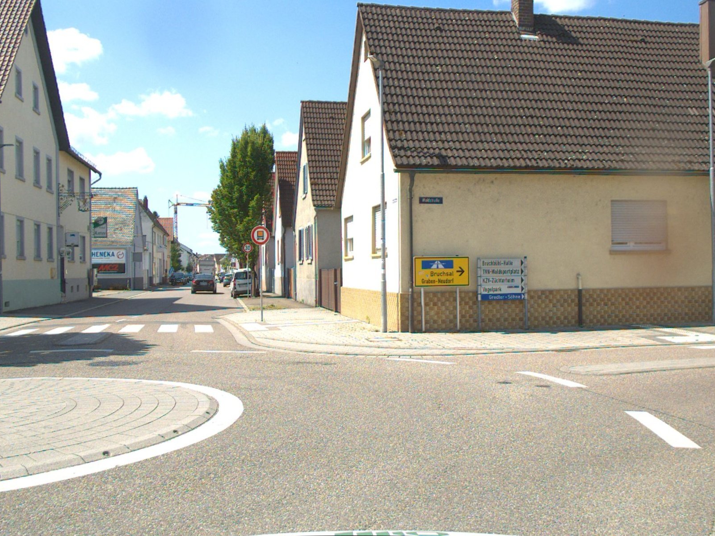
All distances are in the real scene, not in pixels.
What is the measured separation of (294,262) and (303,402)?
117ft

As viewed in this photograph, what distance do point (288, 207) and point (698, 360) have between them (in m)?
34.8

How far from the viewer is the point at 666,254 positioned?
1892 cm

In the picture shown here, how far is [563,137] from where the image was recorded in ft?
62.0

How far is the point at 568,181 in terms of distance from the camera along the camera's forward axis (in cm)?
1837

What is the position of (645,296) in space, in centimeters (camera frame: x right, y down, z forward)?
(744, 70, 1872)

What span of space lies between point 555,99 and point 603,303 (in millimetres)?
5519

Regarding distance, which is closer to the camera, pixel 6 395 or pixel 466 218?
pixel 6 395

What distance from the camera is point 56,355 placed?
13367 mm

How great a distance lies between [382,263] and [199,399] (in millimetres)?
11566

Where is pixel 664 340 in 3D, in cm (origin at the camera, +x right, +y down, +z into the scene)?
(656, 147, 1549)

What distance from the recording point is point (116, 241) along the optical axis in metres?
65.8

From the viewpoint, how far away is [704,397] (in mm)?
8495

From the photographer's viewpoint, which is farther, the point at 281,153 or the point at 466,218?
the point at 281,153

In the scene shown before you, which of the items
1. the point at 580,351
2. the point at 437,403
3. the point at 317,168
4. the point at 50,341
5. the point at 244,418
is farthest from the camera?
the point at 317,168

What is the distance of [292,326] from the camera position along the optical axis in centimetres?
2076

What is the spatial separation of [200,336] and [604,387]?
1155 centimetres

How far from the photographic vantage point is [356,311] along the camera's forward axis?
22.7 meters

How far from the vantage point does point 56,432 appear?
6532mm

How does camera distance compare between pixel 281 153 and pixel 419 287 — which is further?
pixel 281 153

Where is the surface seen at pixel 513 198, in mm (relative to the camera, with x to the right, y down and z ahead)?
(3895, -1654, 18036)

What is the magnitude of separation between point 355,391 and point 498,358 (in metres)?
4.80

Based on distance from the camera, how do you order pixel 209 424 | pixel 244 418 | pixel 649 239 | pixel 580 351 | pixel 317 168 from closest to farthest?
1. pixel 209 424
2. pixel 244 418
3. pixel 580 351
4. pixel 649 239
5. pixel 317 168
